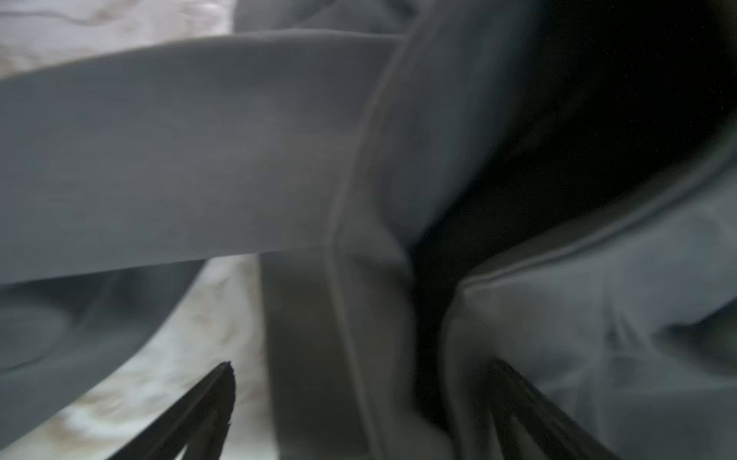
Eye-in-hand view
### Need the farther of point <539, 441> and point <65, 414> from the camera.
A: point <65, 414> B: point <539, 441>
A: point <65, 414>

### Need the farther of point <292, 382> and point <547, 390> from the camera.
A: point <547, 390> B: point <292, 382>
B: point <292, 382>

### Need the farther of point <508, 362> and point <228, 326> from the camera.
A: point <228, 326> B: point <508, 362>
A: point <228, 326>

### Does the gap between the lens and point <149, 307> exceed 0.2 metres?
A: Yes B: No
B: No

